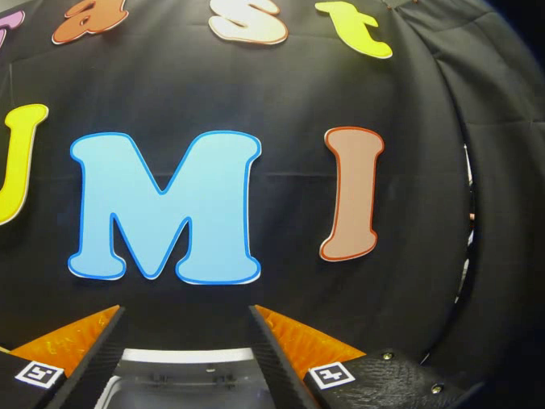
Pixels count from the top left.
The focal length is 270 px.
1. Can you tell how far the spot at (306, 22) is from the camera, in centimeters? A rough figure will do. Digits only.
50
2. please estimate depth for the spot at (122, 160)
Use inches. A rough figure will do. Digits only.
15
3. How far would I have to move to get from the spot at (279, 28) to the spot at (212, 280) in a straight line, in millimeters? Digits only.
637
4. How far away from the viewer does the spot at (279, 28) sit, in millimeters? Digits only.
483
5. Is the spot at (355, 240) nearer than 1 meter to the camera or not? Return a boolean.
True
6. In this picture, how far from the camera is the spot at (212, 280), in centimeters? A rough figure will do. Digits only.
42
